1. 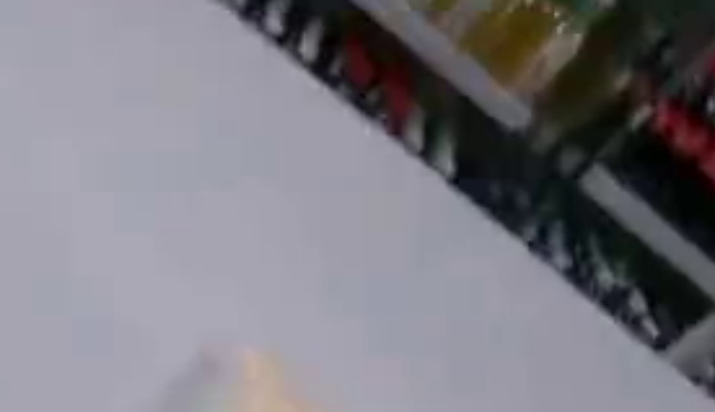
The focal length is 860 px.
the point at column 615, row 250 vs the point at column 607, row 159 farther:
The point at column 615, row 250
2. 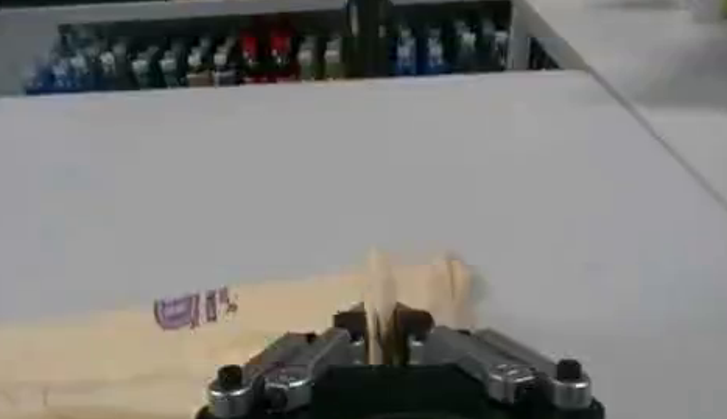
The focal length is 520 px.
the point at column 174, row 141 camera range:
0.47m
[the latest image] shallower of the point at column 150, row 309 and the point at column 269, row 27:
The point at column 150, row 309
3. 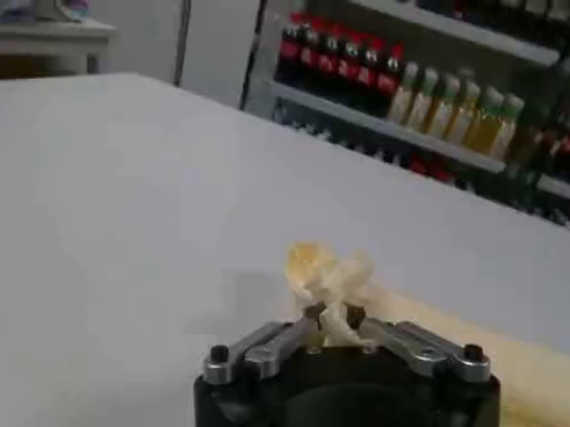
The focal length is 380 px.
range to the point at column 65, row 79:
0.56m
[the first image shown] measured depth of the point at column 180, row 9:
0.52m
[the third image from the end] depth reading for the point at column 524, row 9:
1.34m
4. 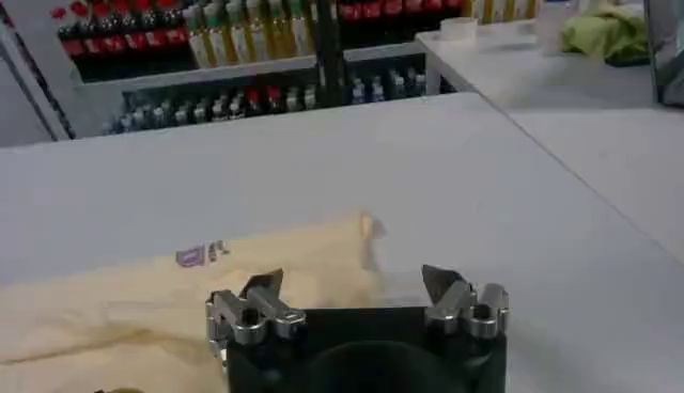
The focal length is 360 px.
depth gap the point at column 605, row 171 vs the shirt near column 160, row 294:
0.08m
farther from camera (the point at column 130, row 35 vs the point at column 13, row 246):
The point at column 130, row 35
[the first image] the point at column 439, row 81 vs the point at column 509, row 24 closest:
The point at column 509, row 24
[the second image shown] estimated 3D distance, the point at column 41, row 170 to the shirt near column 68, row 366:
0.24m
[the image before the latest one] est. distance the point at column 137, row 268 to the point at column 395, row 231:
0.26m
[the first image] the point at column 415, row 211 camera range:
0.55m
